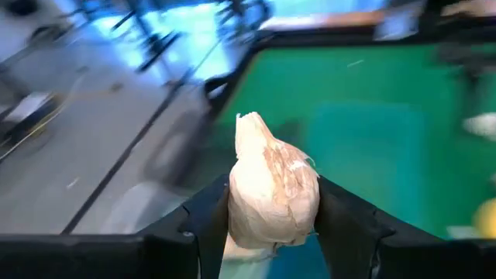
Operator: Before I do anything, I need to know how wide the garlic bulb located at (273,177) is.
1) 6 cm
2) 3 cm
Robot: 2
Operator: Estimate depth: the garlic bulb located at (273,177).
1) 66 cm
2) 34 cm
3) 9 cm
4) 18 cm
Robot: 3
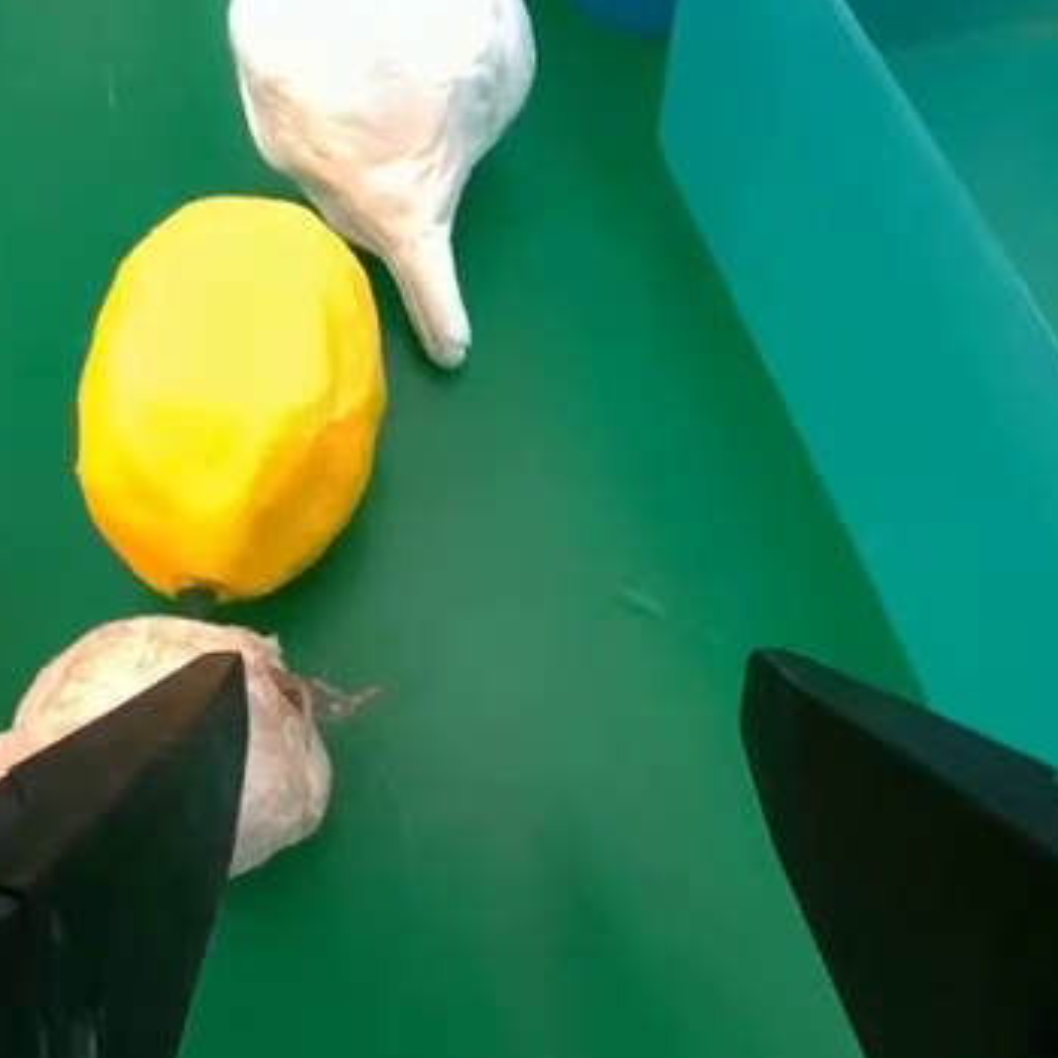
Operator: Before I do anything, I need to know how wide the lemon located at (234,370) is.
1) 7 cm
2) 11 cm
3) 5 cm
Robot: 3
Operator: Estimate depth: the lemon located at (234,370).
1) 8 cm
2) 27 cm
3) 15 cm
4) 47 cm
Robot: 3
